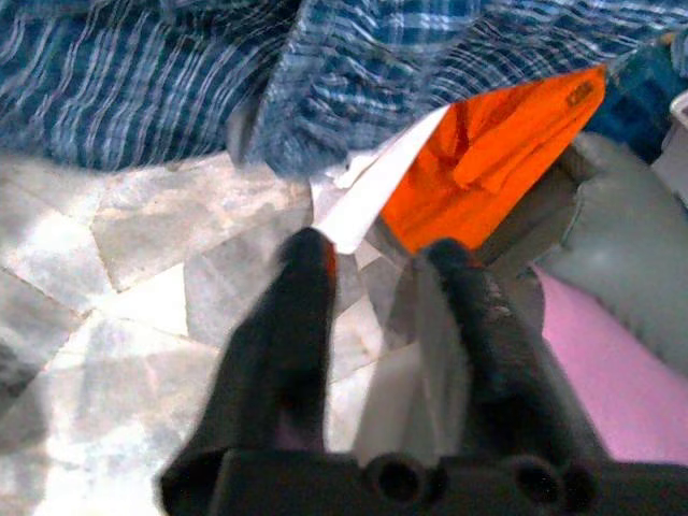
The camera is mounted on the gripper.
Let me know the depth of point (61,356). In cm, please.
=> It's 71.0 centimetres away.
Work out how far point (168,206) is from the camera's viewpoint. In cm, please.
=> Estimated at 93.5 centimetres.
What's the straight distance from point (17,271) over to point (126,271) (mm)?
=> I'd say 167 millimetres.
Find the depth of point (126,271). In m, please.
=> The camera is 0.824 metres from point (126,271).
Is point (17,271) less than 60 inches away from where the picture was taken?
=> Yep
